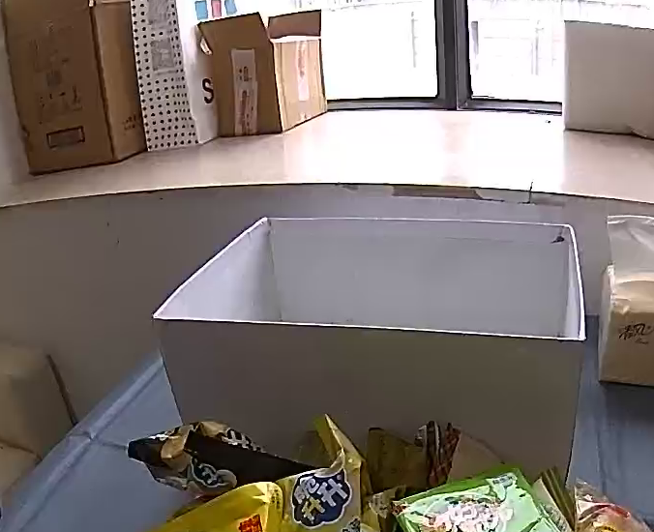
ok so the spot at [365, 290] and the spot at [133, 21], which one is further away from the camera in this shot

The spot at [133, 21] is further away.

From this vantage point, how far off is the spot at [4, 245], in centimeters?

88.8 centimeters or so.

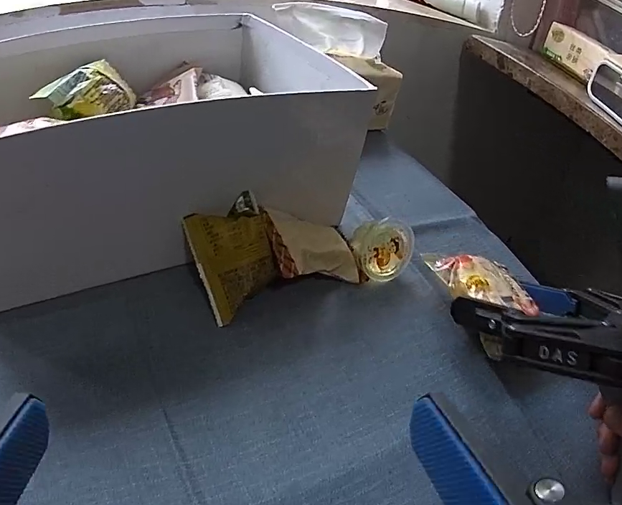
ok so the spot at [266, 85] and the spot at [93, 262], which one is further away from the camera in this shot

The spot at [266, 85] is further away.

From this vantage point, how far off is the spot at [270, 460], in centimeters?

20.8 centimeters or so.

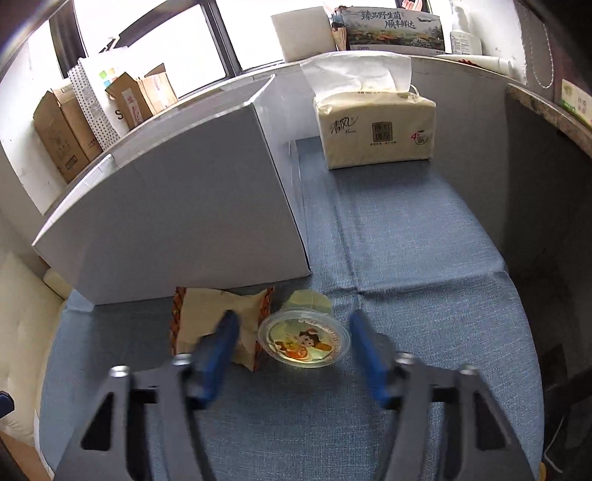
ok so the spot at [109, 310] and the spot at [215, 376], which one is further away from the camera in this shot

The spot at [109, 310] is further away.

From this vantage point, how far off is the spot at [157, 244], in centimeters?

13.3 centimeters or so.

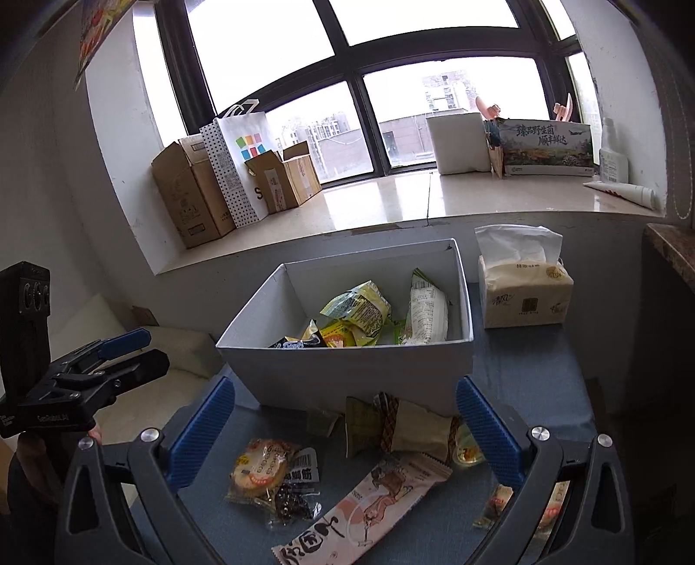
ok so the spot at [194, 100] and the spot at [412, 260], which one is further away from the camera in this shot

The spot at [194, 100] is further away.

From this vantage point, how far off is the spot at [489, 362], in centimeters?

30.2 centimeters or so.

